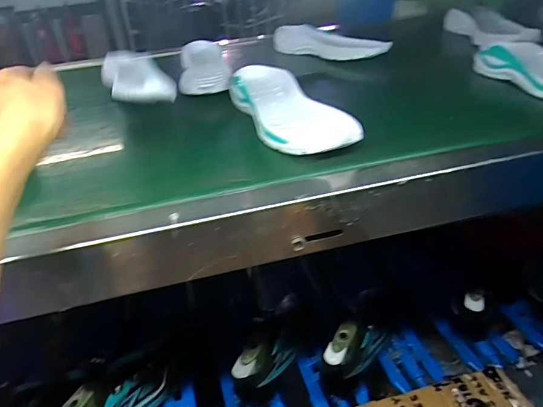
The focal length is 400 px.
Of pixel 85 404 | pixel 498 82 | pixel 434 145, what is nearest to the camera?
pixel 85 404

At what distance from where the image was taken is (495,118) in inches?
29.24

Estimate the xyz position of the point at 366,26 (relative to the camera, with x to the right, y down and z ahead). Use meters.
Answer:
(0.280, -0.527, 1.199)

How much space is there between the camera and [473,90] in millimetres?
758

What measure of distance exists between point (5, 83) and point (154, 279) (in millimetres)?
237

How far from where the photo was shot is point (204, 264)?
1.385 feet

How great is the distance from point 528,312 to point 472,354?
150 millimetres

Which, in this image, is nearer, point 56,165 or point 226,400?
point 56,165

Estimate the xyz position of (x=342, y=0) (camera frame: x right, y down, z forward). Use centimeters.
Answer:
(22.1, -64.4, 127.2)

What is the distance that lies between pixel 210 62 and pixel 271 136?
334mm

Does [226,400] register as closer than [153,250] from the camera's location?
No

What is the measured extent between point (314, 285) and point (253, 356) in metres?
0.317

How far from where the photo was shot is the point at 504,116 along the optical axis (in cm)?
71.7

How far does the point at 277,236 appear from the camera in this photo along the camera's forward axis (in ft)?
1.403

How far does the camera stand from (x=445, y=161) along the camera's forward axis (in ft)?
1.575

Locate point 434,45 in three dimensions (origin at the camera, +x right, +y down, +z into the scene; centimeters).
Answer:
(41.3, -40.3, 103.8)

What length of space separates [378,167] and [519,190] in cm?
42.5

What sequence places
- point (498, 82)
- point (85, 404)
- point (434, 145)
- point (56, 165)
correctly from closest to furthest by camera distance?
point (56, 165) < point (85, 404) < point (498, 82) < point (434, 145)

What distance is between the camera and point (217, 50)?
0.789 m

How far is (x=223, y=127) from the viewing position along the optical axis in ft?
2.031

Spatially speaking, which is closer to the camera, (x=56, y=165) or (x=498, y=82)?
(x=56, y=165)

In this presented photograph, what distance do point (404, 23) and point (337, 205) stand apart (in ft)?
2.858

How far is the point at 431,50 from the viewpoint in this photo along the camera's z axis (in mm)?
1054
